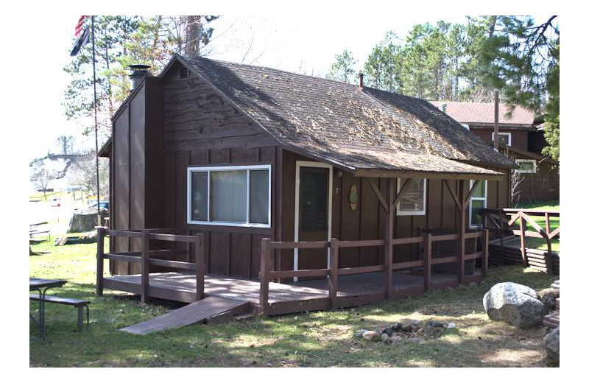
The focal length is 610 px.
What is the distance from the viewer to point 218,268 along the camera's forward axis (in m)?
11.7

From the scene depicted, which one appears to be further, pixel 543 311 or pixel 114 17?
pixel 114 17

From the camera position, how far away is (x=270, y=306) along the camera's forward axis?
8.79m

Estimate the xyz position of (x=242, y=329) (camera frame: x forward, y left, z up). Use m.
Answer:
(8.07, 0.69, -1.83)

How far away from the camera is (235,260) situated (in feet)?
37.3

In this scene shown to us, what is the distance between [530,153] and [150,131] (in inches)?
828

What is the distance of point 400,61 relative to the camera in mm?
53344

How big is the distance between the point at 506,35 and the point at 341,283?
5.18 metres

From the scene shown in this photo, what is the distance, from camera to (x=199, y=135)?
39.7 ft

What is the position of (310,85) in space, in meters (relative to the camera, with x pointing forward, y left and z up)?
(14.25, -0.37, 2.49)

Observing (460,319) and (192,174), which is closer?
(460,319)

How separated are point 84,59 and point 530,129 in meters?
24.5

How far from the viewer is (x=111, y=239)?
1299 centimetres

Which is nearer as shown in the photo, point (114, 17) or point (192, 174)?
point (192, 174)

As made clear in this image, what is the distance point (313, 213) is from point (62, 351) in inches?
218

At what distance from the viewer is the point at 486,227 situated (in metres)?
15.8

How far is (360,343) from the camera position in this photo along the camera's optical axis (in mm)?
7359

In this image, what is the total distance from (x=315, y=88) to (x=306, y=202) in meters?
4.05

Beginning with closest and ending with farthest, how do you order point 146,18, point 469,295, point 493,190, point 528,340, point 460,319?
1. point 528,340
2. point 460,319
3. point 469,295
4. point 493,190
5. point 146,18

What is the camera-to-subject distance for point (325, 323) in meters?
8.51

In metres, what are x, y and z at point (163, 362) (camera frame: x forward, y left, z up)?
(6.43, 1.38, -1.81)

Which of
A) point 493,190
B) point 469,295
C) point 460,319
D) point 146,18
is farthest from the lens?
point 146,18

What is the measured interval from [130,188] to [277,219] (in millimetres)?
4026
